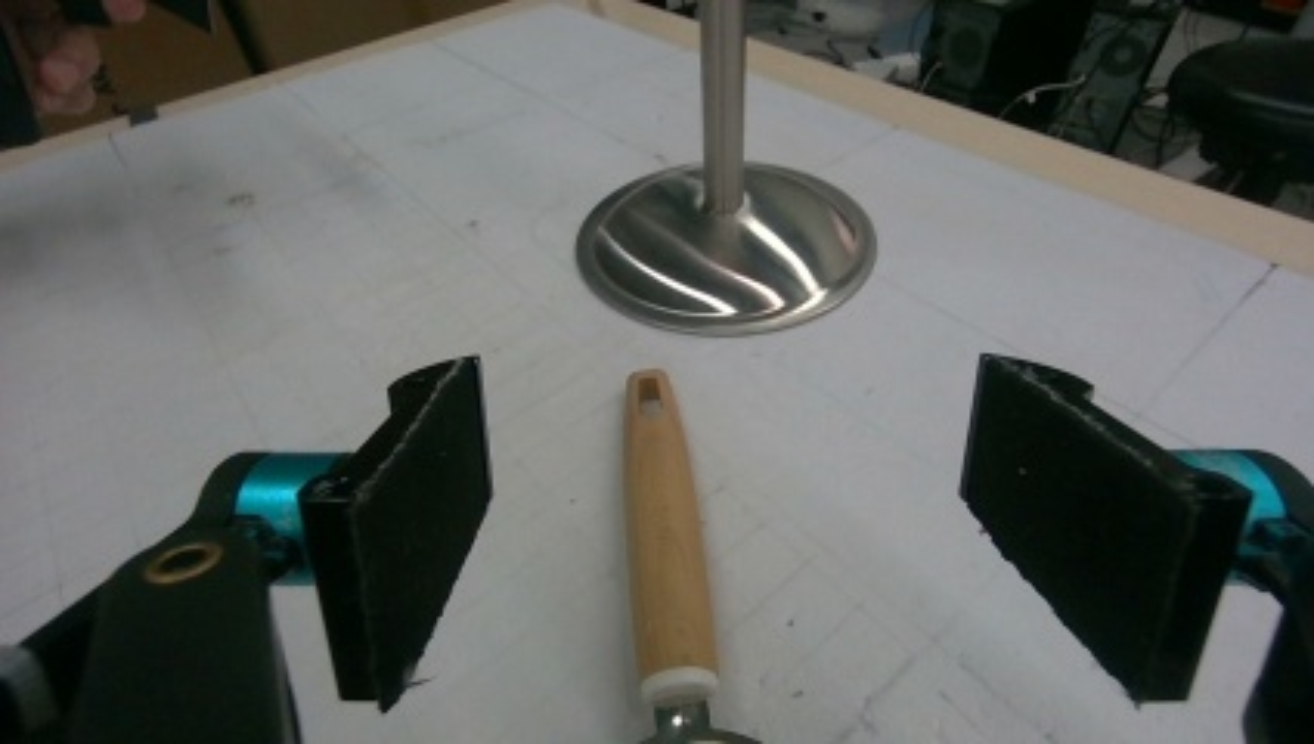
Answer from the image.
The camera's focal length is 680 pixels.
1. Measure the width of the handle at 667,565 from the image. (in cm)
2.0 centimetres
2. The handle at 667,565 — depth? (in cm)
19.0 centimetres
